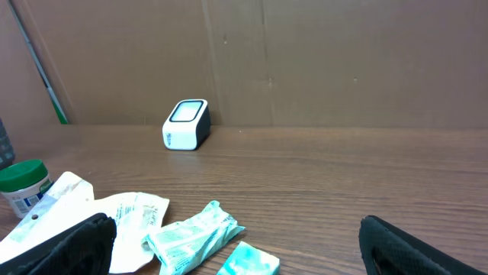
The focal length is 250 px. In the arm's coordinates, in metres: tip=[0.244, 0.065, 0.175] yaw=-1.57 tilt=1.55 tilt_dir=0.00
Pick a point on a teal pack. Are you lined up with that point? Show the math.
Teal pack: pixel (249, 260)
Going straight down, the gripper lands: below the picture
Gap right in the picture ≈ -0.012 m
Gap up in the picture ≈ 0.110 m
Picture right, in the arm's axes = (cos(yaw), sin(yaw)) = (cos(-1.57), sin(-1.57)) = (0.001, -1.000)
Picture up, in the arm's axes = (-sin(yaw), cos(yaw)) = (1.000, 0.001)
Move = gap right × picture right + gap up × picture up = -0.012 × (0.001, -1.000) + 0.110 × (1.000, 0.001) = (0.110, 0.012) m
Target = tip + move = (0.244, 0.065) + (0.110, 0.012) = (0.354, 0.077) m
Length of the move = √(0.110² + 0.012²) = 0.111 m
Lined up (within 0.02 m)? 0.111 ≥ 0.02, so no
